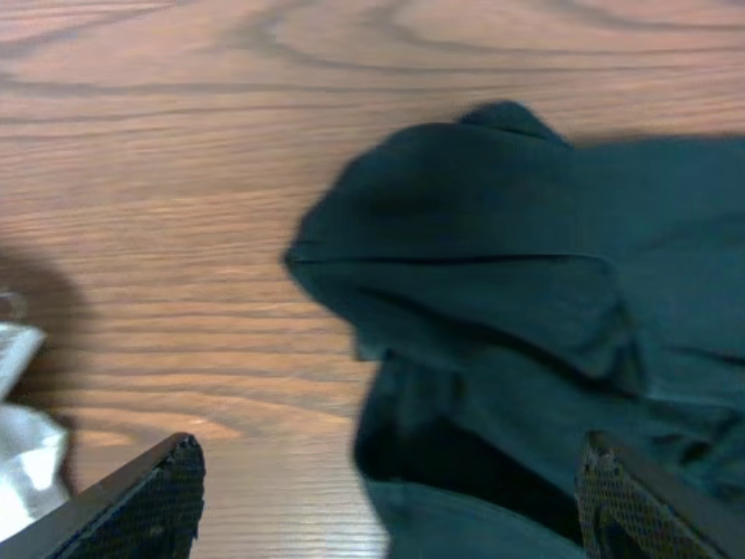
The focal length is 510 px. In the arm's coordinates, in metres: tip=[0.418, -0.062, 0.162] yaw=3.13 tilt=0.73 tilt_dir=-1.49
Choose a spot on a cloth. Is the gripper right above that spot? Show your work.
Cloth: pixel (612, 288)
Where the gripper would land: (401, 434)
Gap right in the image ~ 0.112 m
Gap up in the image ~ 0.076 m
Image right, in the arm's axes = (cos(yaw), sin(yaw)) = (cos(3.13), sin(3.13)) = (-1.000, 0.012)
Image up, in the arm's axes = (-sin(yaw), cos(yaw)) = (-0.012, -1.000)
Move = gap right * image right + gap up * image up = 0.112 * (-1.000, 0.012) + 0.076 * (-0.012, -1.000) = (-0.113, -0.075) m
Target = tip + move = (0.418, -0.062) + (-0.113, -0.075) = (0.305, -0.137) m
Distance to move = sqrt((-0.113)**2 + (-0.075)**2) = 0.136 m
Lined up (within 0.02 m)? 0.136 >= 0.02, so no
